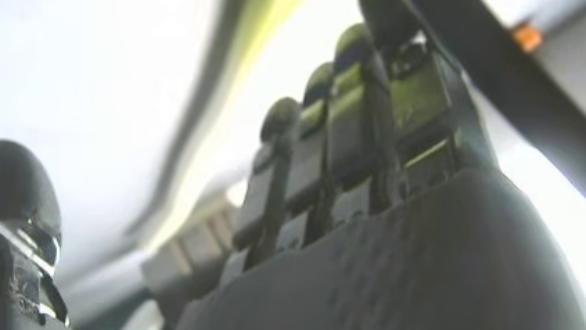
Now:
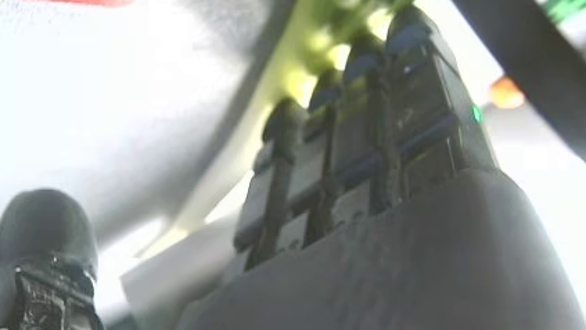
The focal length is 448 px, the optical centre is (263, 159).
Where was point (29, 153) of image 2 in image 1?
out of view
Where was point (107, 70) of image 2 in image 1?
[59, 4]
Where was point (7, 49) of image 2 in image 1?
out of view
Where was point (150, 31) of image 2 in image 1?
out of view
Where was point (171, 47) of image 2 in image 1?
out of view
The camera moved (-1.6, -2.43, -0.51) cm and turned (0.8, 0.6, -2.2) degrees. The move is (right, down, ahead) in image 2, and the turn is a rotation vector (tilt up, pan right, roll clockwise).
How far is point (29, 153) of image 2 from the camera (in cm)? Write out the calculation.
In image 1: out of view, so can't triangulate
Depth by eye ≈ 19.8 cm
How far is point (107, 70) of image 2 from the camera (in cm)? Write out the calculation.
In image 1: (59, 4)
Lens distortion: small
Corrected for the turn = (59, 4) rotated by (-0.8, -0.6, 2.2) degrees = (60, 2)
Shift in y = 2 - 70 = -68 px
Pixels from centre = 2 - 159 = -157 px
Depth = (focal length * move down - pixels from centre * move ahead) / shift = (448 * (-2.43) - (-157) * (-0.51)) / (-68) = (-1088.64 - 80.07) / (-68) = -1168.71 / (-68) = 17.2 cm
